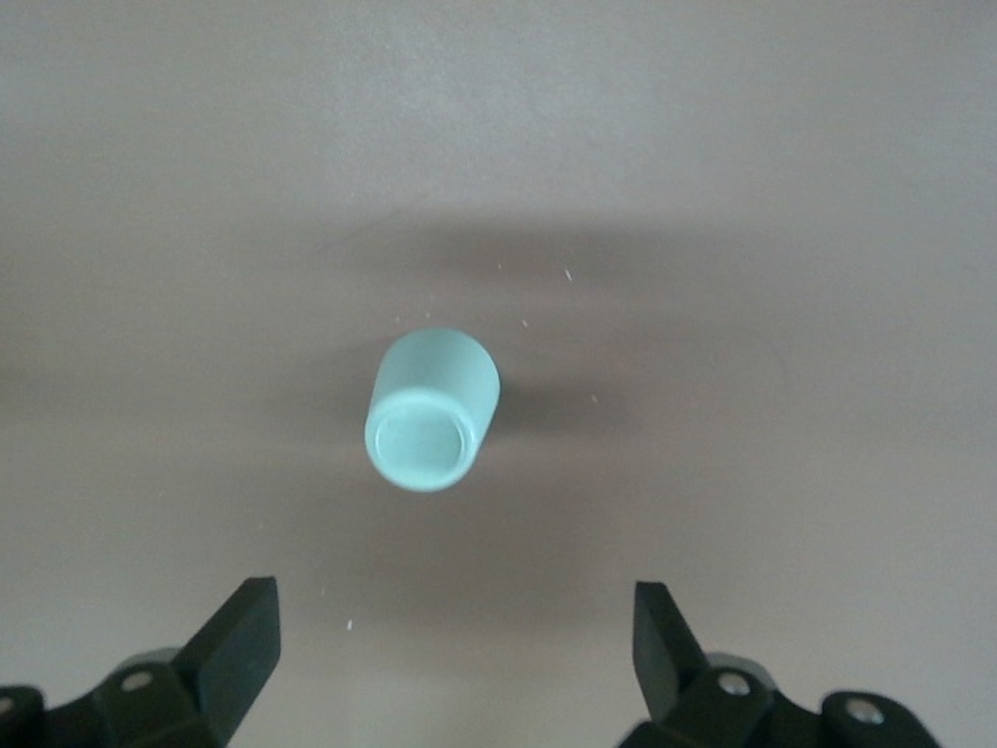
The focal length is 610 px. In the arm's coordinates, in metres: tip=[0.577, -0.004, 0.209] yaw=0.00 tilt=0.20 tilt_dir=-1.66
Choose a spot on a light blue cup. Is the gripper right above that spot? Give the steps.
Light blue cup: pixel (433, 398)
Where the gripper would land: (485, 382)
Gap right in the image ≈ -0.023 m
Gap up in the image ≈ 0.008 m, ignoring height (the point only appears below the landing spot because of the viewpoint)
Image right, in the arm's axes = (cos(yaw), sin(yaw)) = (cos(0.00), sin(0.00)) = (1.000, 0.000)
Image up, in the arm's axes = (-sin(yaw), cos(yaw)) = (0.000, 1.000)
Move = gap right · image right + gap up · image up = -0.023 · (1.000, 0.000) + 0.008 · (0.000, 1.000) = (-0.023, 0.008) m
Goal = tip + move = (0.577, -0.004) + (-0.023, 0.008) = (0.554, 0.004) m
Distance to move = √((-0.023)² + 0.008²) = 0.024 m
Lined up (within 0.02 m)? 0.024 ≥ 0.02, so no
